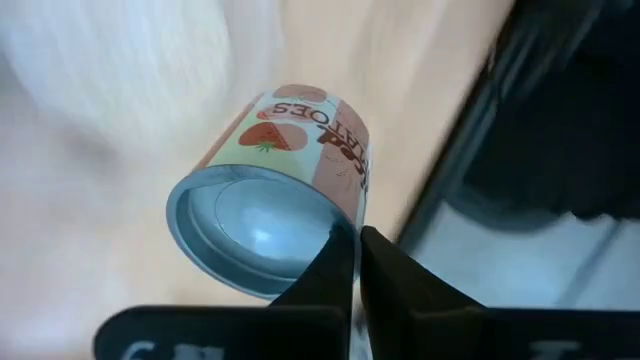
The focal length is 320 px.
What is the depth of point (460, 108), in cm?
24.9
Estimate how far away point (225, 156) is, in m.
0.093
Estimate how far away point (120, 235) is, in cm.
21.3
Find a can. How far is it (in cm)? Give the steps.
Position in the image: (243, 229)
Opposite edges: (212, 275), (356, 113)
Size in the image = sqrt((356 - 212)^2 + (275 - 113)^2) = 217 px
Physical size: about 8.1 cm
Distance from the camera = focal length * physical size / size in the image = 320 * 8.1 / 217 = 11.9 cm
